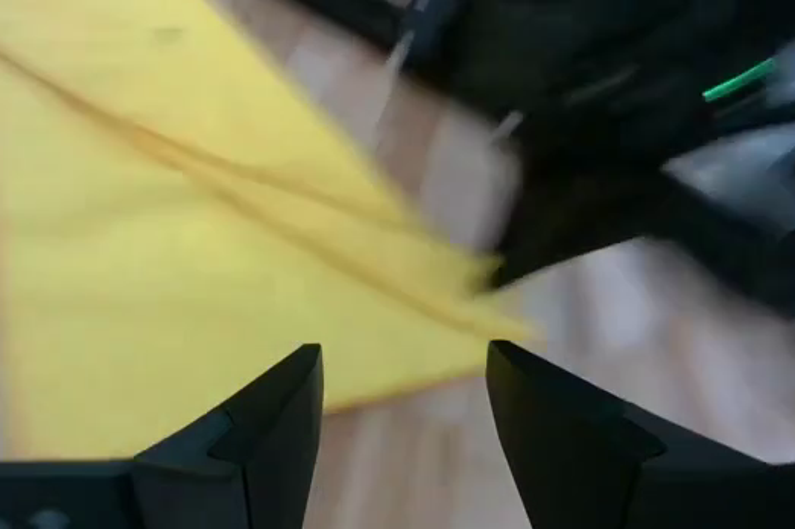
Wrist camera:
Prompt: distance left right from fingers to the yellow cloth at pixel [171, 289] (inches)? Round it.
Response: left: 3 inches

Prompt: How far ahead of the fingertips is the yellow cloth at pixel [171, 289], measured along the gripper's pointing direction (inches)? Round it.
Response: 3 inches

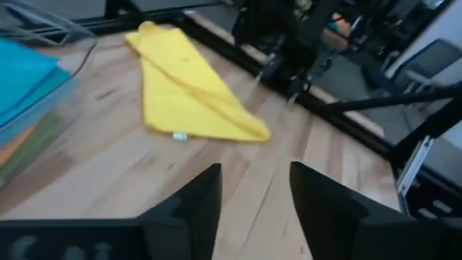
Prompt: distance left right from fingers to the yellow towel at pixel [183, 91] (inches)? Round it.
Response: left: 4 inches

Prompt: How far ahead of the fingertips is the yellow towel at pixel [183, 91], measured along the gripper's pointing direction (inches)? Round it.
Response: 14 inches

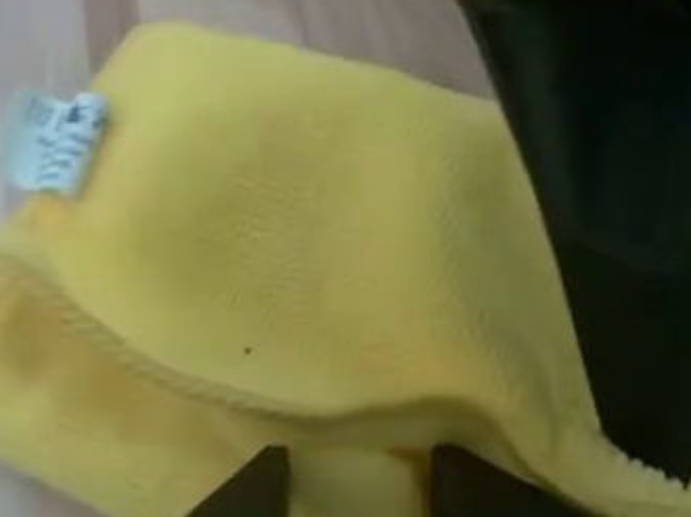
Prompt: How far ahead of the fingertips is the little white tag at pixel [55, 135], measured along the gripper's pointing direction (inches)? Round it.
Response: 3 inches

